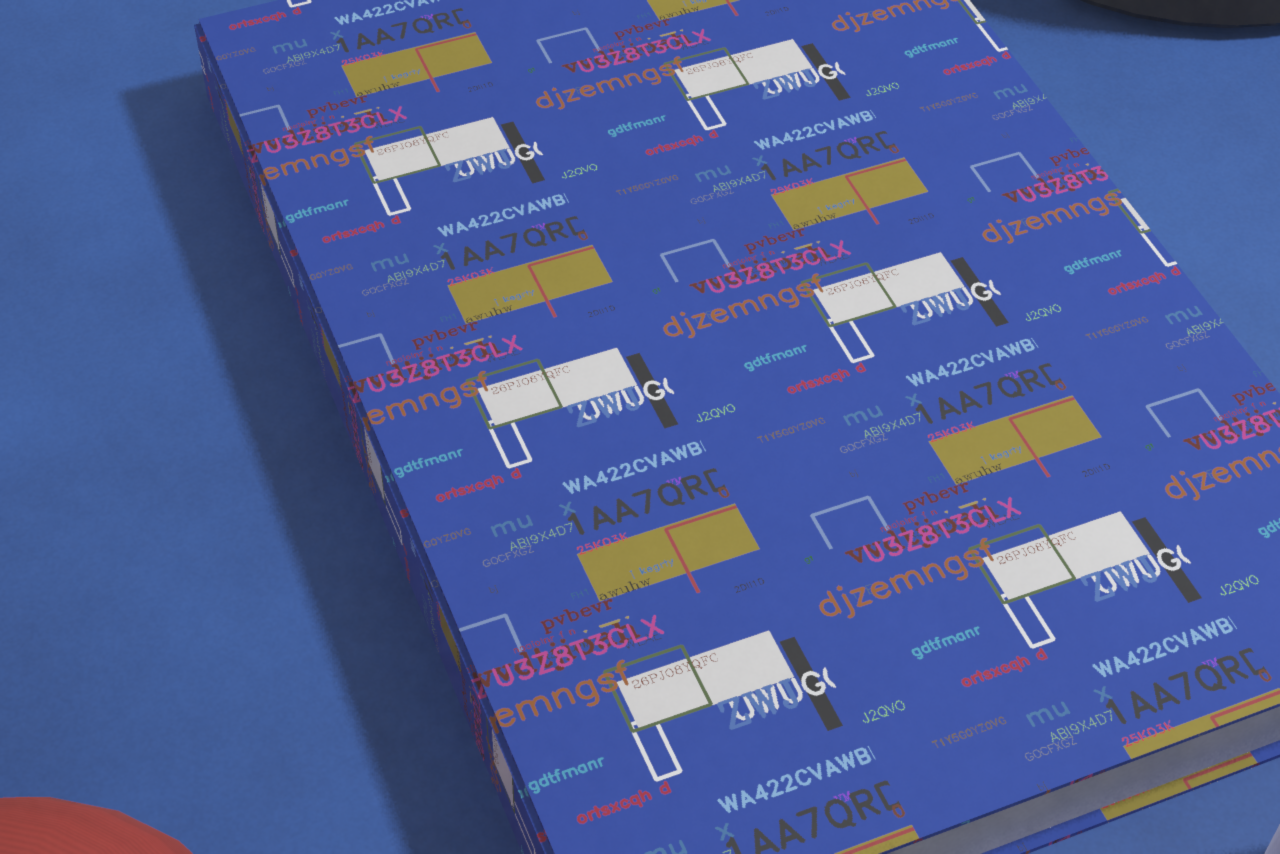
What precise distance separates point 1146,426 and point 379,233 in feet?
0.406

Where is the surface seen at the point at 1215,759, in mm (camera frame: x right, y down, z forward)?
(81, 47, 294)

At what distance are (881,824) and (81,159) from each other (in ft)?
0.630

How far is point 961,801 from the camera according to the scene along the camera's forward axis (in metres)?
0.272

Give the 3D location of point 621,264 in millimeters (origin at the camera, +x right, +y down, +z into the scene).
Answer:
(-3, -26, 332)

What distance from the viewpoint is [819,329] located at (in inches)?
12.75

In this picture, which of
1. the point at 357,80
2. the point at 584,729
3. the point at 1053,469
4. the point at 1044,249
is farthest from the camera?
the point at 357,80

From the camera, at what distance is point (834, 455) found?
30.8cm

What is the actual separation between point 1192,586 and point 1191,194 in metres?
0.101

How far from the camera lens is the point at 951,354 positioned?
32.1cm

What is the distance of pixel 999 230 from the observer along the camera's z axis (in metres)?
0.338

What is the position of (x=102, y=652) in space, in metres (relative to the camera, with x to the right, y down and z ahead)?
(-0.078, 0.033, 0.305)

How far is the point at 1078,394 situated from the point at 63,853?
0.548 ft

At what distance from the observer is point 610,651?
285mm

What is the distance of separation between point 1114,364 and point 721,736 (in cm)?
9.1

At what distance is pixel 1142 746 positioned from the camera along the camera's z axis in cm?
27.7

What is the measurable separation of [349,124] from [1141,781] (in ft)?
0.548

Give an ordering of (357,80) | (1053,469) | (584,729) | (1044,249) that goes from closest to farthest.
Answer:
(584,729)
(1053,469)
(1044,249)
(357,80)

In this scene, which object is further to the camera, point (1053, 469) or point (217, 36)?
point (217, 36)

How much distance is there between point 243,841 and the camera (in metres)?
0.286

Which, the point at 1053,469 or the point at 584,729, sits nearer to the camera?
the point at 584,729

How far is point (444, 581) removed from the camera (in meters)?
0.292

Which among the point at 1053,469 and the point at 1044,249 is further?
the point at 1044,249
